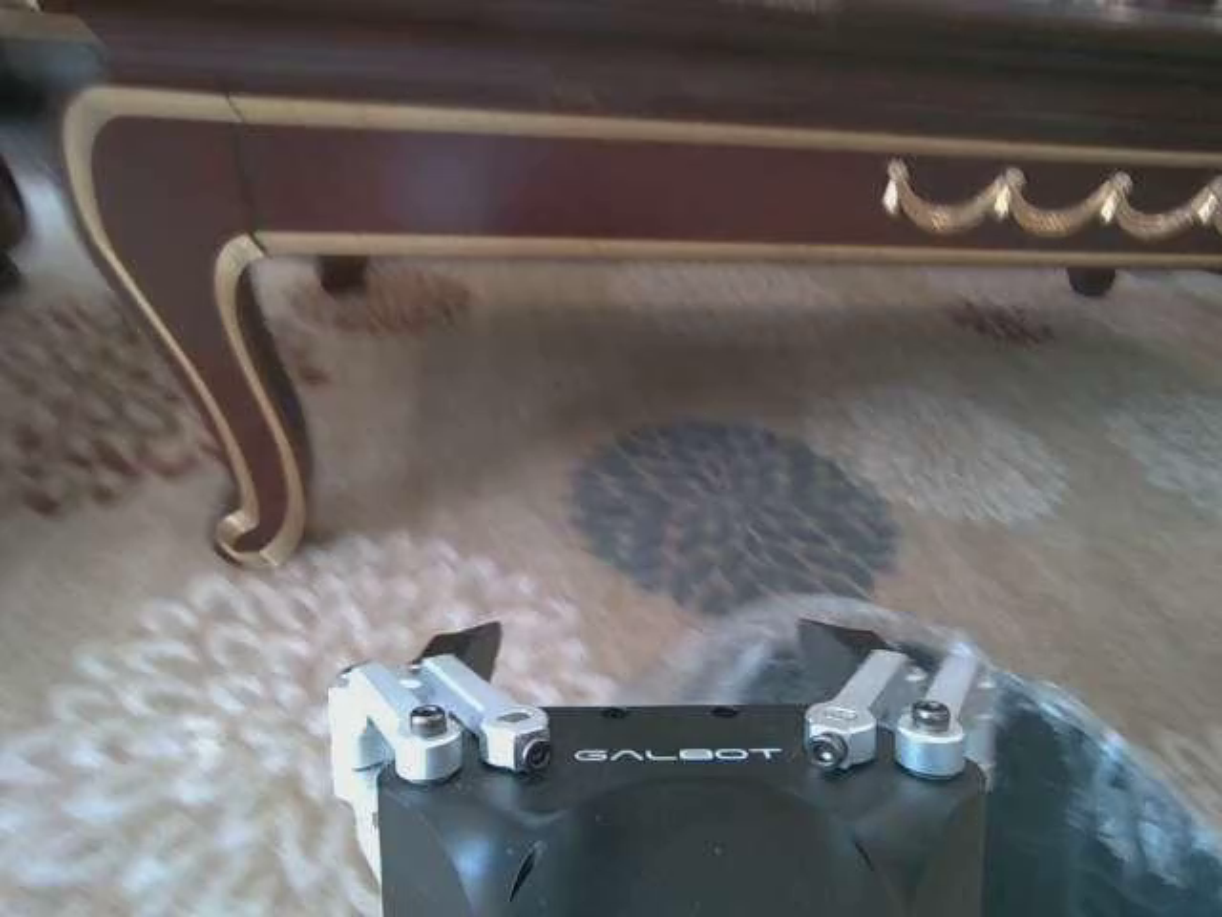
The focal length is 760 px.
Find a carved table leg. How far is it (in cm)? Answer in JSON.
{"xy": [149, 157], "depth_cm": 51.2}
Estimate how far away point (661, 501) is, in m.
0.865
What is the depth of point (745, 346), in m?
1.237
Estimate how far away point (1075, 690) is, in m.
0.674
